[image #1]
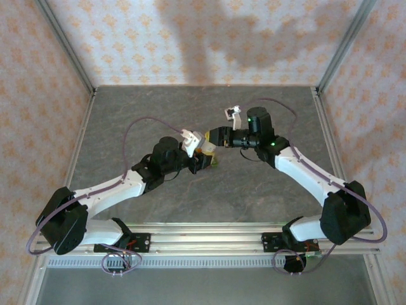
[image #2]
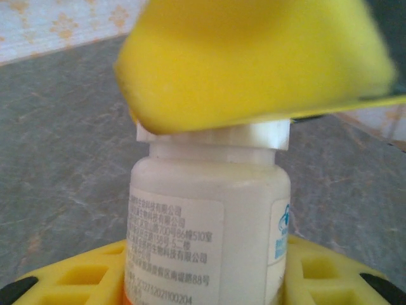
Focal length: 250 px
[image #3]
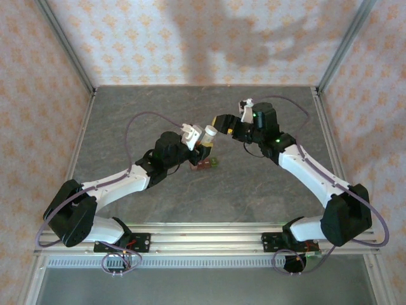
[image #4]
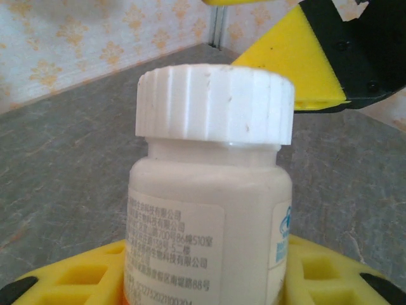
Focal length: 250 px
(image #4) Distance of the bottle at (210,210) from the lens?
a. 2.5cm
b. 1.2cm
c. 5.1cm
c.
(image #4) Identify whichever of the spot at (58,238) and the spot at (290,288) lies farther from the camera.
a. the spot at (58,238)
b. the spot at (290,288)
a.
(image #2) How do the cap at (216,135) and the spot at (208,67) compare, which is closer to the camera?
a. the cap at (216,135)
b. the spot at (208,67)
b.
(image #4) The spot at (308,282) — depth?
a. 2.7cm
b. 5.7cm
b.
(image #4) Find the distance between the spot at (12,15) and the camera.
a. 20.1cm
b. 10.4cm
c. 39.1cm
c.
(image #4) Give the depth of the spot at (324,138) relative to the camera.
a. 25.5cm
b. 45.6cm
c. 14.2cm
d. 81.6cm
b.
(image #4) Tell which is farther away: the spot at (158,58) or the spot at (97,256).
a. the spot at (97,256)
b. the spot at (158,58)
b.
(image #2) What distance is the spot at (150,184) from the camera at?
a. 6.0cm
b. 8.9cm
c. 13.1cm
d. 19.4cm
a.
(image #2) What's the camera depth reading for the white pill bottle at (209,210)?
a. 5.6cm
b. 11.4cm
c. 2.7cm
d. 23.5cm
a.
